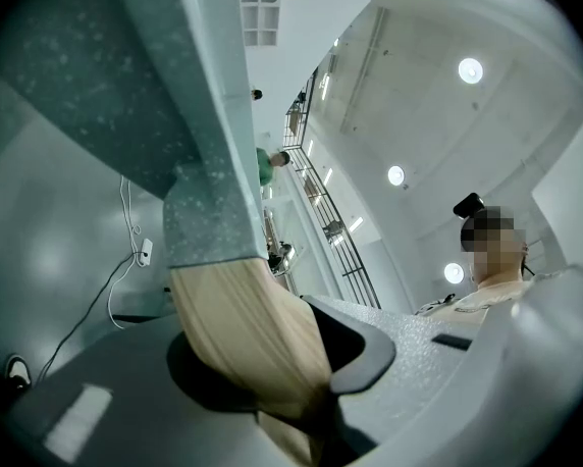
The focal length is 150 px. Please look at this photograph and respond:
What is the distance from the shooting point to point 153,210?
1234 mm

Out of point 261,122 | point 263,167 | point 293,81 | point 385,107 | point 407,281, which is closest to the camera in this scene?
point 263,167

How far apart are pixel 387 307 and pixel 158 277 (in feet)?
17.122

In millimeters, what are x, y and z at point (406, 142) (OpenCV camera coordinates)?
(3444, -2643, 3542)

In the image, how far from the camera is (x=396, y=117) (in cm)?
346.0

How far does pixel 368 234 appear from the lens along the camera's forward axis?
18.268 ft

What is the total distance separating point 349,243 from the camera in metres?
4.674

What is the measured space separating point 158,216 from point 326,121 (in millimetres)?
7817

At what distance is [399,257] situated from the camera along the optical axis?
4.730 meters

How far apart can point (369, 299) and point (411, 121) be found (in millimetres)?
5137

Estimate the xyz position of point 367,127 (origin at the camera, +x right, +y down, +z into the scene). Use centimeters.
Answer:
(279.4, -376.6, 455.4)

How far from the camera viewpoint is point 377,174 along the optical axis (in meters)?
4.841

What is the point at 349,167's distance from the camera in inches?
234.33

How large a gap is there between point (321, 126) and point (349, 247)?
6163mm

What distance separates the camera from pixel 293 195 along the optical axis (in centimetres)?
451.9

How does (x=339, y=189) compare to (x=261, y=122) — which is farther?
(x=339, y=189)

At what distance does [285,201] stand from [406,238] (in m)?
4.058

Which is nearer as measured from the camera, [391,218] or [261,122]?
[261,122]

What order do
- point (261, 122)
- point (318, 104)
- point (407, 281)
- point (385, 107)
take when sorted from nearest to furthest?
1. point (261, 122)
2. point (385, 107)
3. point (407, 281)
4. point (318, 104)

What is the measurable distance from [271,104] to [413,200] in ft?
15.282

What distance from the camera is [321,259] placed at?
3.743 m

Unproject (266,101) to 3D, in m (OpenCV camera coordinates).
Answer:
(-0.500, -2.756, 2.549)
